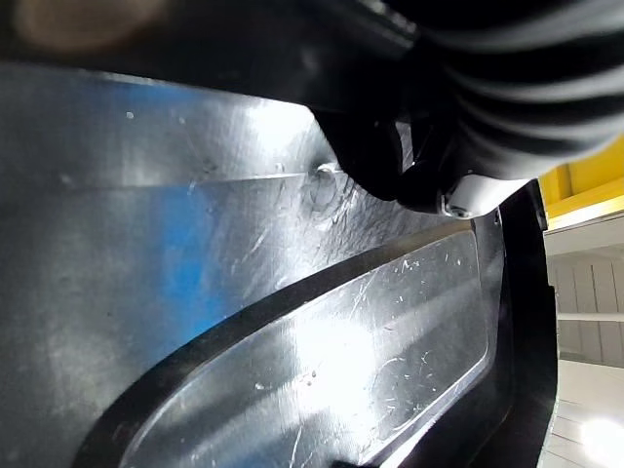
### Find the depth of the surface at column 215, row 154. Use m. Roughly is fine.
0.07 metres

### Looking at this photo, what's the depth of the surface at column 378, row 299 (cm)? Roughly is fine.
11 centimetres

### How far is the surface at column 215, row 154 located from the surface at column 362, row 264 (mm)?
60 millimetres

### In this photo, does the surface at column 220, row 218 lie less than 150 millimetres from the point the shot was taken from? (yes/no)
Yes

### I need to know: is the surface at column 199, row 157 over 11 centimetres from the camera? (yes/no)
No

